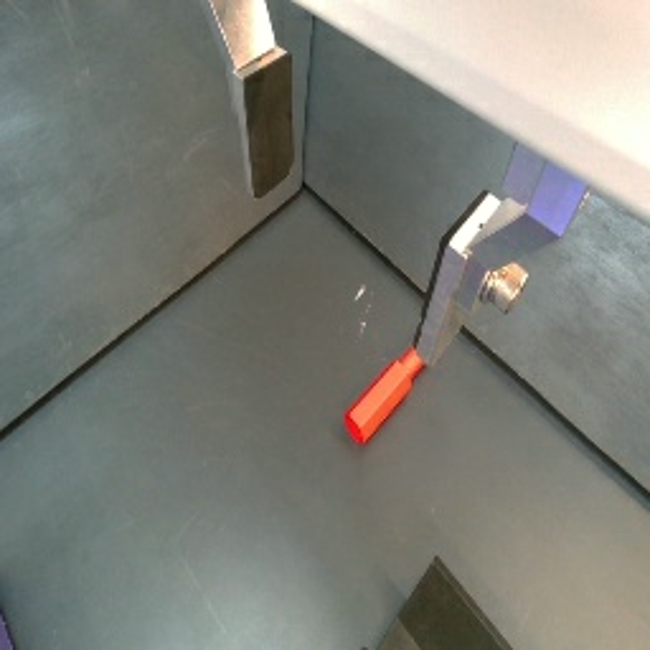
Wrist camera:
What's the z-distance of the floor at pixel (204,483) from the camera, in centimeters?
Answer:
29.1cm
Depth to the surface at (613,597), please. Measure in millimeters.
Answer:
257mm
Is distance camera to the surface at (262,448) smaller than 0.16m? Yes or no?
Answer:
No
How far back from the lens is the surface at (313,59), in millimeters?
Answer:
427mm
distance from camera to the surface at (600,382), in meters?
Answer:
0.296m
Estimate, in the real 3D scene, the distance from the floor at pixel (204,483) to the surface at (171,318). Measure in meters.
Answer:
0.125m
